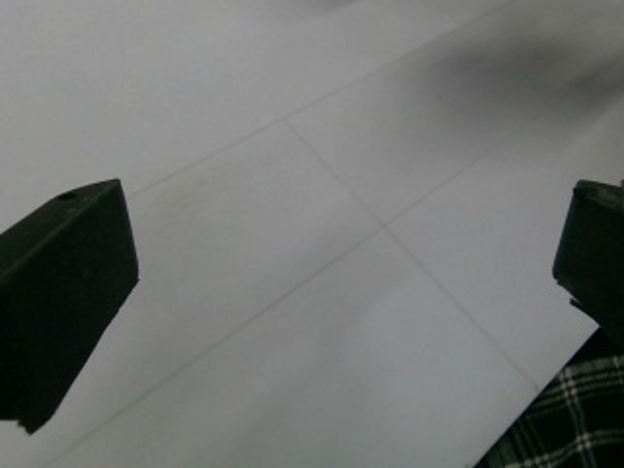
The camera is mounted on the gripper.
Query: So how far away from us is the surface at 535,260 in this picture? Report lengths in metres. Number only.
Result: 0.226
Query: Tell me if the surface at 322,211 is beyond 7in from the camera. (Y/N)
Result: Y
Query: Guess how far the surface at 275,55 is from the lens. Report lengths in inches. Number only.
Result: 11.3
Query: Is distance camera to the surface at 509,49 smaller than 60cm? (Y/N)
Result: Y
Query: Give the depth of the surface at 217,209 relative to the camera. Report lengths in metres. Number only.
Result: 0.226
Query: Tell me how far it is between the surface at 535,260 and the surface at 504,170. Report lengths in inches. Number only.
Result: 2.4
